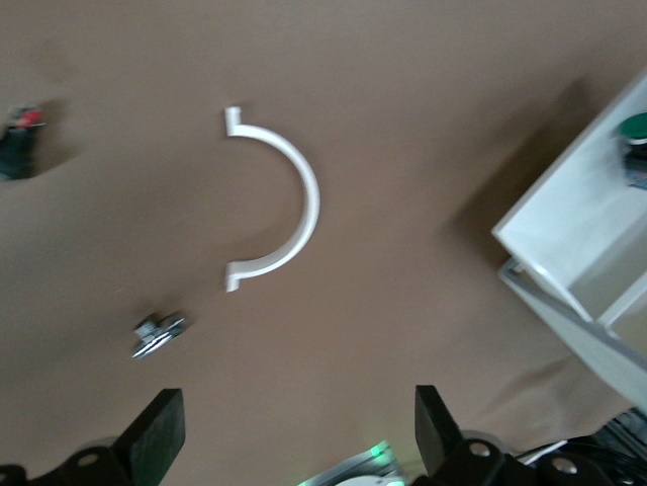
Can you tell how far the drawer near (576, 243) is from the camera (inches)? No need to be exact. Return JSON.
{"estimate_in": 18}
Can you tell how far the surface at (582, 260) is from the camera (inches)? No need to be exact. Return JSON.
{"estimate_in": 18}
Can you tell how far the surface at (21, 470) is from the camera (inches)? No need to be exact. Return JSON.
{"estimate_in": 4}
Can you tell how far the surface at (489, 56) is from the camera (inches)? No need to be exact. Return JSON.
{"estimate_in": 17}
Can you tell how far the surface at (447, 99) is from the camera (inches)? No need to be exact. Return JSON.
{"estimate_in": 17}
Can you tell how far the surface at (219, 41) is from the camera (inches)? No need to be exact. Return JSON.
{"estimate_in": 14}
